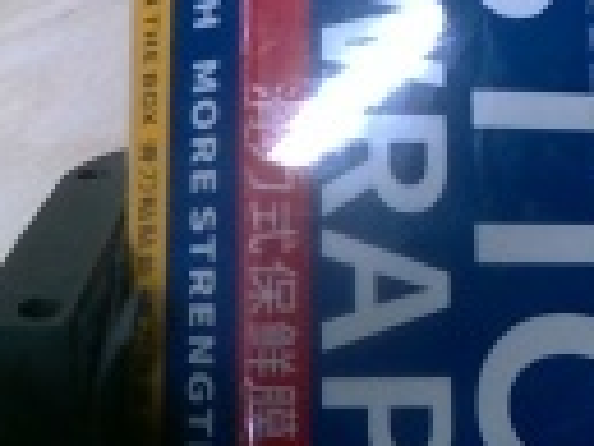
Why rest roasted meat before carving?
To help it keep its juices
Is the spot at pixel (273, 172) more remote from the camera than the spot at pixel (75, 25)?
no
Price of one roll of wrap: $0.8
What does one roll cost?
One roll costs $0.8.
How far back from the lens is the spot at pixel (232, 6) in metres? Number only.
0.07
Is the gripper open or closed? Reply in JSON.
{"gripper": "can't tell"}
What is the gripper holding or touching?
Unclear; a blue wrap box is right beside it
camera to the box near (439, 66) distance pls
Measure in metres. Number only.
0.07
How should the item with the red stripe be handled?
Gently, without crushing it
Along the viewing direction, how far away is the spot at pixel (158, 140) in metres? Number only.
0.07
